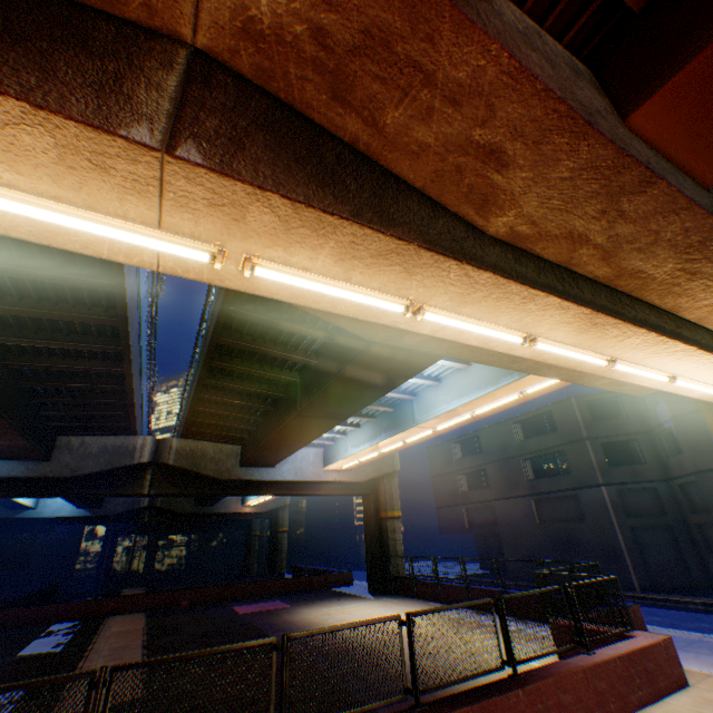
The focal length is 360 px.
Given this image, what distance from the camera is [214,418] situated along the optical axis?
60.4 ft

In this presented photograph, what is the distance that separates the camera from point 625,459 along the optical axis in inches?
932

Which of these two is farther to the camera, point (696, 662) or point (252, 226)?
point (696, 662)

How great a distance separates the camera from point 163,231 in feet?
11.0

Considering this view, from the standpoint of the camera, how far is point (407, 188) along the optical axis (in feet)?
13.5

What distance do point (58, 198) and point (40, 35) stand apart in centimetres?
112

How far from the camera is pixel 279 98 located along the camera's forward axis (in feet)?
11.9

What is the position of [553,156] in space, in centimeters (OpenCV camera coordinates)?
(200, -203, 362)

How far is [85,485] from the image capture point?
18.8 m

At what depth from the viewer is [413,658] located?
611cm

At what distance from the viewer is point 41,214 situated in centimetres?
300

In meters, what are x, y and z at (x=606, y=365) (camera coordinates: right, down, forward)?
(4.61, 0.17, 6.57)

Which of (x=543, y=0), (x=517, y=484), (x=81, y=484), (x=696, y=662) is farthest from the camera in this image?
(x=517, y=484)

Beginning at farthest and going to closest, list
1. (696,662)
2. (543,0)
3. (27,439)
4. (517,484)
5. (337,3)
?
1. (517,484)
2. (27,439)
3. (696,662)
4. (543,0)
5. (337,3)

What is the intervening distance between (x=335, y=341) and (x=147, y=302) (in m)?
7.34

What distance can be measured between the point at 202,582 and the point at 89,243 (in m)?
43.6

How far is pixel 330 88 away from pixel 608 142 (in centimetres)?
277

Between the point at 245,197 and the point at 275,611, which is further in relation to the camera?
the point at 275,611

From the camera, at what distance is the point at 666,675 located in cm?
807

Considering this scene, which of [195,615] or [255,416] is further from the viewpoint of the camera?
[195,615]

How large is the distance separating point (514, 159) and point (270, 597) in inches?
1131

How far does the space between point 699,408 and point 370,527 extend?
20.4 meters

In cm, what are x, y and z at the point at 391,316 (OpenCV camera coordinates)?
(49, -55, 494)
